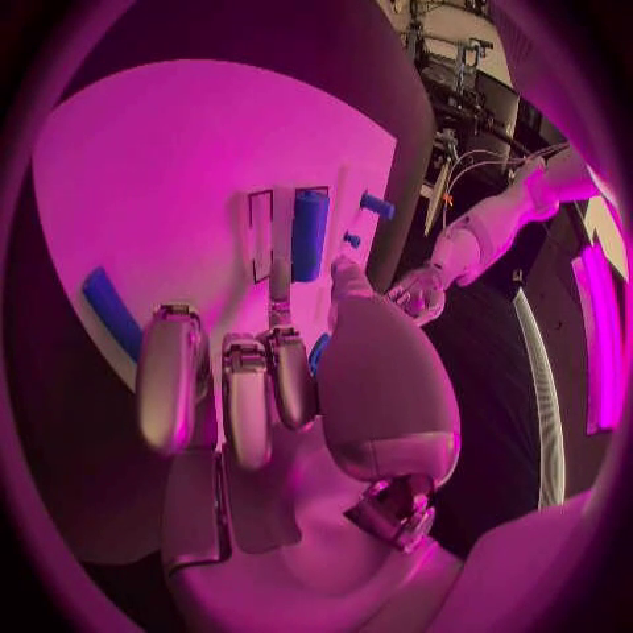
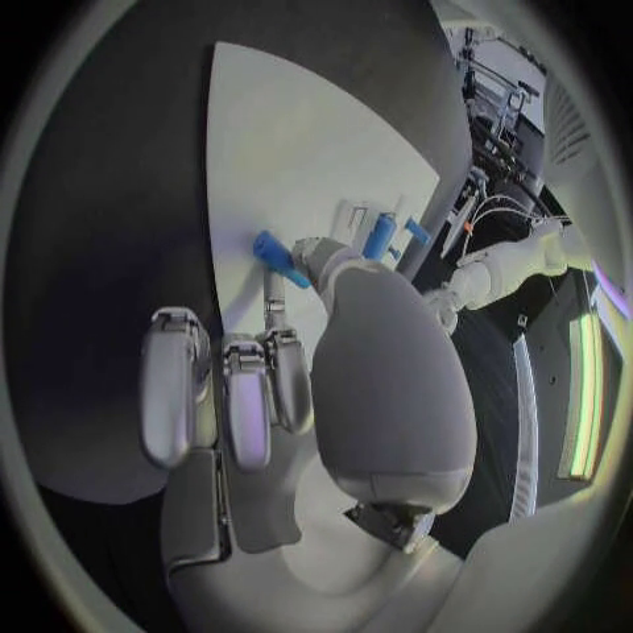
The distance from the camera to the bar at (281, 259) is thirteen centimetres.
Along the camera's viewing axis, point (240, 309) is fourteen centimetres out.
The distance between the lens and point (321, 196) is thirteen centimetres.
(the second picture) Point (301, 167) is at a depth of ten centimetres.
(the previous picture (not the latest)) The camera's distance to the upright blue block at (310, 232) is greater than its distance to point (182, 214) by five centimetres.
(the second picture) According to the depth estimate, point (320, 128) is nine centimetres from the camera.
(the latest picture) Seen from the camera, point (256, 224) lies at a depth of eleven centimetres.
